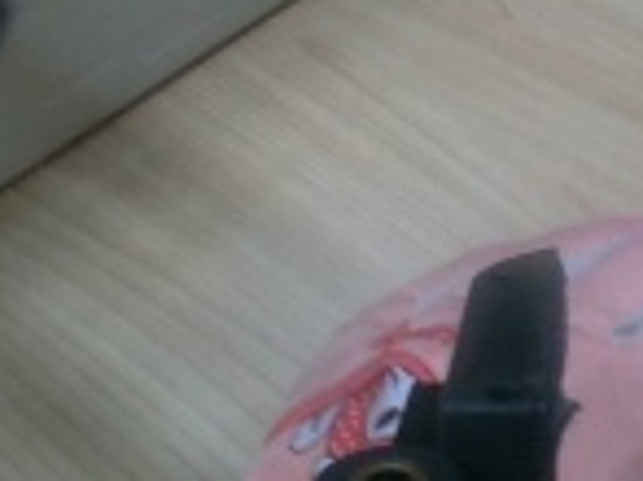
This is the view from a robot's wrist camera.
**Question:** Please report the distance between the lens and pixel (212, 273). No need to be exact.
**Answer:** 30 cm

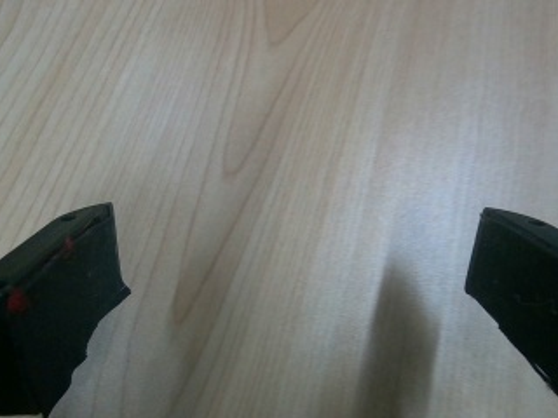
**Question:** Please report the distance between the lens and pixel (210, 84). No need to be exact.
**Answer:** 14 cm

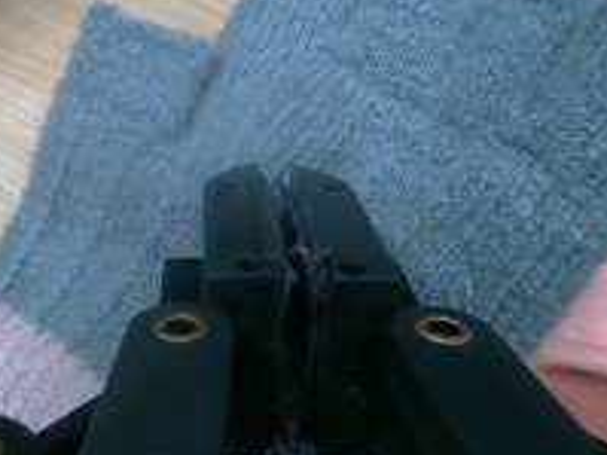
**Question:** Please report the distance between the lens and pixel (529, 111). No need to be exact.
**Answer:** 10 cm

